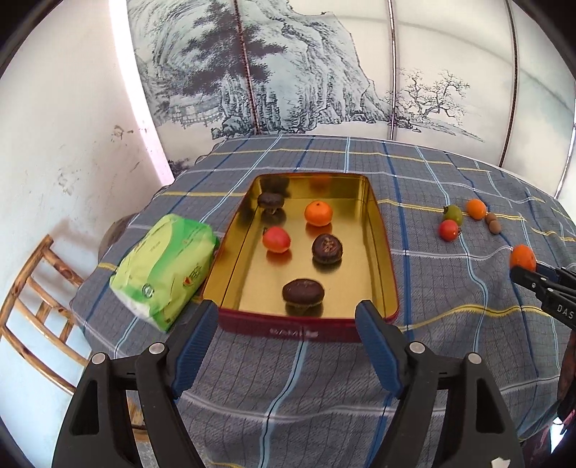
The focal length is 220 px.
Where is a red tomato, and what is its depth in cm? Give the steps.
Position in the image: (276, 239)
Edge pixels: (268, 228), (284, 252)
Size in the image = √((284 - 268)² + (252 - 228)²) = 29 px
True size ≈ 3.5 cm
Depth = focal length × true size / size in the image = 220 × 3.5 / 29 = 26.6 cm
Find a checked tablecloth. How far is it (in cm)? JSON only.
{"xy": [324, 378], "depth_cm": 16.4}
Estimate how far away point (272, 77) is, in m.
0.594
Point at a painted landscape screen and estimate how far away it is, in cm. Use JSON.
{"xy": [288, 72], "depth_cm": 57.3}
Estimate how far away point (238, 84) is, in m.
0.623
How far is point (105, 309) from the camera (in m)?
0.237
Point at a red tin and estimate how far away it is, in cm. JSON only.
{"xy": [299, 331], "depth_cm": 18.3}
